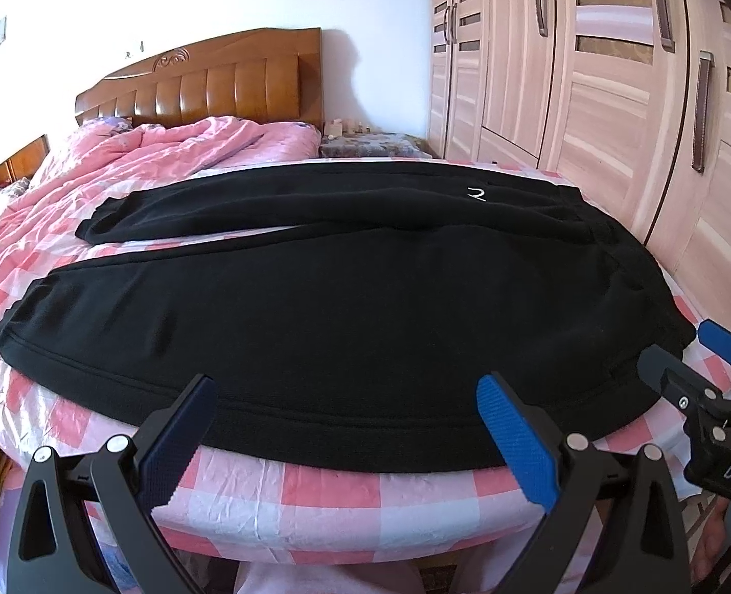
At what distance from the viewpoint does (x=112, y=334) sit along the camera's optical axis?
8.61 inches

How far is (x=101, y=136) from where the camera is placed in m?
1.024

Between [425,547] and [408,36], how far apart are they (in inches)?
76.97

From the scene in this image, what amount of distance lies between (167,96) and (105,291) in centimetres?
172.2

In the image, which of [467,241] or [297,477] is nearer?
[297,477]

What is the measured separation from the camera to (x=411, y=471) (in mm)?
161

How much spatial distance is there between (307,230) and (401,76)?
1.641 metres

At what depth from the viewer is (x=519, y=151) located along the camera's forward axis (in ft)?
2.482

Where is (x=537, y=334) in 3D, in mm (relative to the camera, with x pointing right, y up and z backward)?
(141, -31, -229)

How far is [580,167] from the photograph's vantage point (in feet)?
1.692

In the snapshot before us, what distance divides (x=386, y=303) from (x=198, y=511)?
20.7 centimetres

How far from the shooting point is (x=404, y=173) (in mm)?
467

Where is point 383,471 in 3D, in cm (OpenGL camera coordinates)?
(1.2, -10.0, -16.1)

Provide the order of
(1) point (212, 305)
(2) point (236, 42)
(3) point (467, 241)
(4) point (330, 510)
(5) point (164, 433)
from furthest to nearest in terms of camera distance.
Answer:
(2) point (236, 42) > (3) point (467, 241) > (1) point (212, 305) > (4) point (330, 510) > (5) point (164, 433)

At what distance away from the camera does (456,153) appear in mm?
1250

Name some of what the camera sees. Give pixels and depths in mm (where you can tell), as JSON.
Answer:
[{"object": "wooden headboard", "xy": [206, 90], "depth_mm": 1276}, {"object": "bed", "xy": [329, 488], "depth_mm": 155}, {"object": "pink quilt", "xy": [155, 152]}]

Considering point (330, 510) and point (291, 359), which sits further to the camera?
point (291, 359)

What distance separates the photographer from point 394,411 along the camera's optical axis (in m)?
0.188
